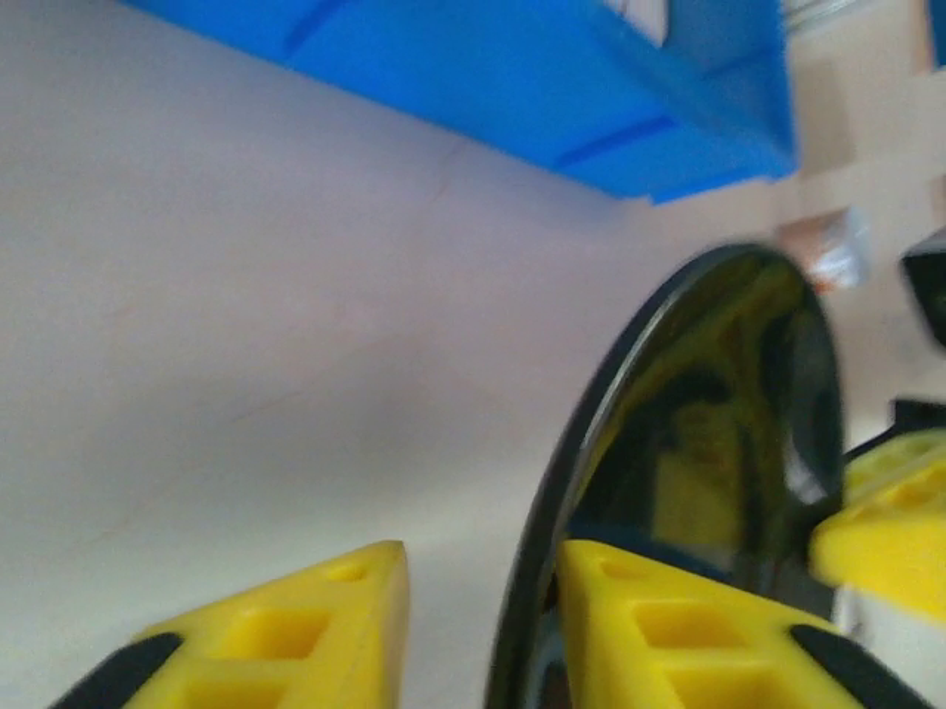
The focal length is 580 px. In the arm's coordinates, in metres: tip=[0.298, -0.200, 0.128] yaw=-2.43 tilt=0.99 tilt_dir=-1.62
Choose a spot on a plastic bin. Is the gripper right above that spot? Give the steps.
Plastic bin: at (553, 80)
Spot straight below the gripper: (483, 569)
Offset right in the image ≈ 0.086 m
Offset up in the image ≈ 0.158 m
Image right, in the arm's axes = (cos(yaw), sin(yaw)) = (cos(-2.43), sin(-2.43)) = (-0.757, -0.653)
Image up, in the arm's axes = (-sin(yaw), cos(yaw)) = (0.653, -0.757)
Move = offset right × image right + offset up × image up = 0.086 × (-0.757, -0.653) + 0.158 × (0.653, -0.757) = (0.038, -0.176) m
Target = tip + move = (0.298, -0.200) + (0.038, -0.176) = (0.336, -0.376) m
Length of the move = √(0.038² + (-0.176)²) = 0.180 m
Lined up (within 0.02 m)? 0.180 ≥ 0.02, so no
